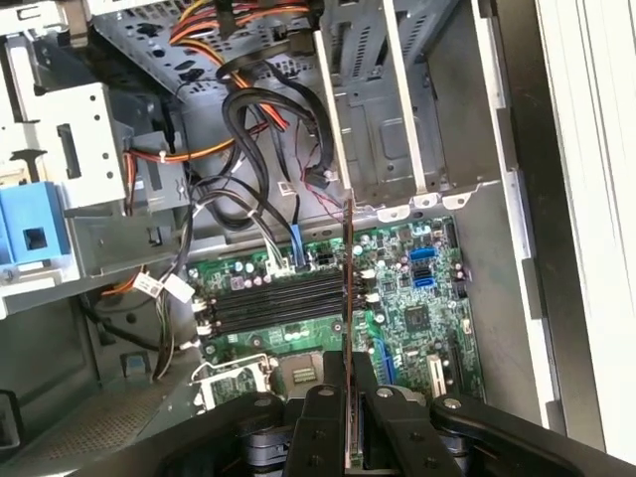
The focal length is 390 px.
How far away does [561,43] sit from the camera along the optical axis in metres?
0.353

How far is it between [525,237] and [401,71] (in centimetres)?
10.7

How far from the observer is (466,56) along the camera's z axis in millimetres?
259

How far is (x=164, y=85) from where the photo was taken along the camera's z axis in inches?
11.61

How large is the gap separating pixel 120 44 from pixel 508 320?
1.032ft

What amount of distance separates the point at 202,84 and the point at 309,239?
16.2 centimetres

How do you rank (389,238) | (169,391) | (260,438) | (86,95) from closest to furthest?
(260,438) < (86,95) < (169,391) < (389,238)

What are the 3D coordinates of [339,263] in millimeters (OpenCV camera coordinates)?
(18, 19, 351)

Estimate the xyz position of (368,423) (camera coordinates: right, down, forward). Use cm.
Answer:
(1.4, 5.0, 10.9)

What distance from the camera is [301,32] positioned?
21.6 centimetres

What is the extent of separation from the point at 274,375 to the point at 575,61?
398 mm

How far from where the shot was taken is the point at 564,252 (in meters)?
0.192

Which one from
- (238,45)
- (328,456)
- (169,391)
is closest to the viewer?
(328,456)

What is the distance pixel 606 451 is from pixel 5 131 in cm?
35.1

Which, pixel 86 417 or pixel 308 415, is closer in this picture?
pixel 308 415

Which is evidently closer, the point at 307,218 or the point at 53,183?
the point at 53,183

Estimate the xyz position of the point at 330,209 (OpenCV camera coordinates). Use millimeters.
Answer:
(11, -30, 357)

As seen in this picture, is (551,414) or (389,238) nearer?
(551,414)

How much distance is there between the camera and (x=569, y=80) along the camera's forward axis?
1.165 feet

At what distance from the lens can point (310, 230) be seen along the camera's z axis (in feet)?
1.175

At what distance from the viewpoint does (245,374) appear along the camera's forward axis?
36.0 cm

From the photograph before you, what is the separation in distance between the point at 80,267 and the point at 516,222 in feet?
0.760

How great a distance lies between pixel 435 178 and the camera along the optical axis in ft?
1.170
